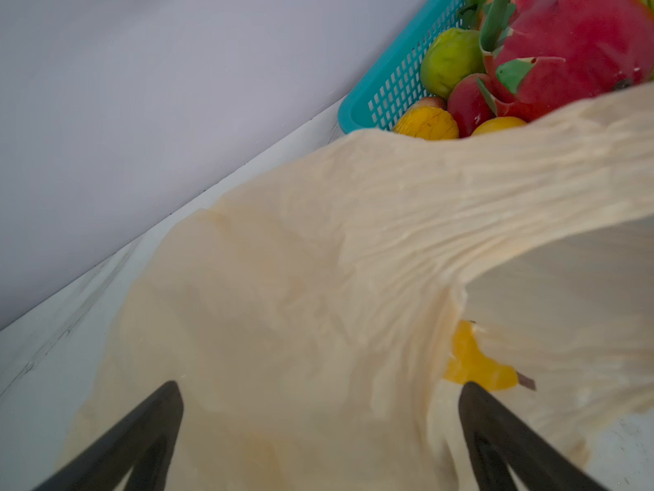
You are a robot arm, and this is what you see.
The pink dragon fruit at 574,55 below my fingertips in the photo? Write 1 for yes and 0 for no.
0.

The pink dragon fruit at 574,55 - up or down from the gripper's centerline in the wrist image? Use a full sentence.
In the gripper's camera frame, the direction toward the pink dragon fruit at 574,55 is up.

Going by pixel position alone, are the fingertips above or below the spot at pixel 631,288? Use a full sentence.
The fingertips appear below the spot at pixel 631,288 in the picture.

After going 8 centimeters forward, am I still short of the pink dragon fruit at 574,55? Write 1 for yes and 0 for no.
1

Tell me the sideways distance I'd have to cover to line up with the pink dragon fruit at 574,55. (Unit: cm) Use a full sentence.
The side offset from the fingertips to the pink dragon fruit at 574,55 works out to 16.1 centimeters to the right.

